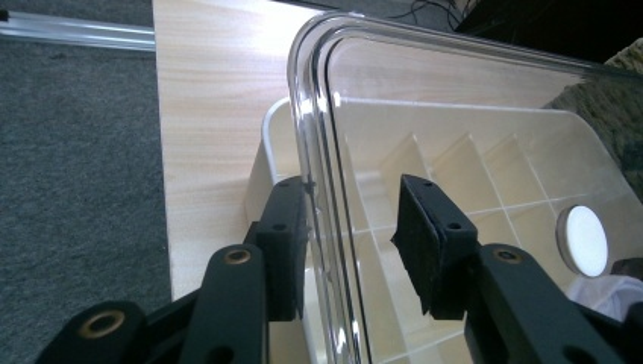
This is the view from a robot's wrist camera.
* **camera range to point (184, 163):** 21cm
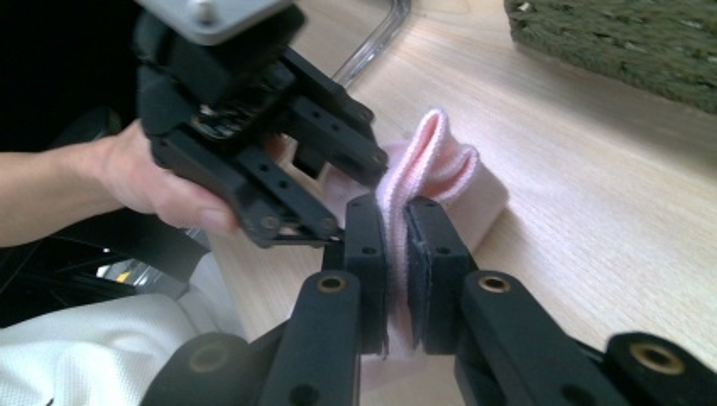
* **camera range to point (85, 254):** 131cm
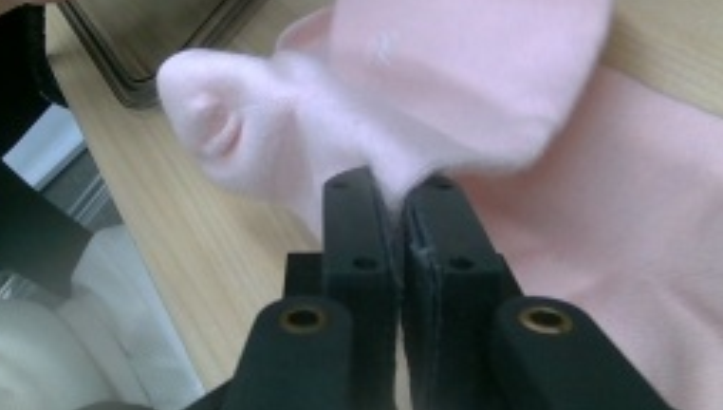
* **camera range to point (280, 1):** 25cm
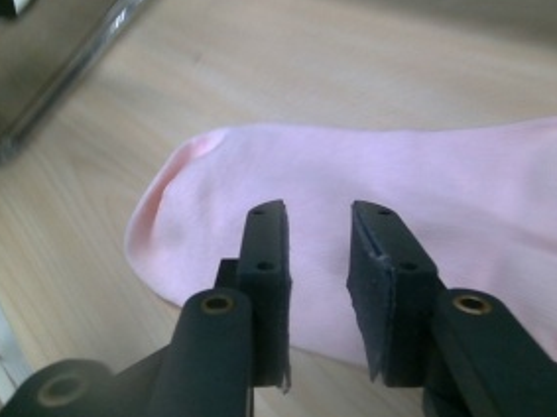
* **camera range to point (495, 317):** 6cm
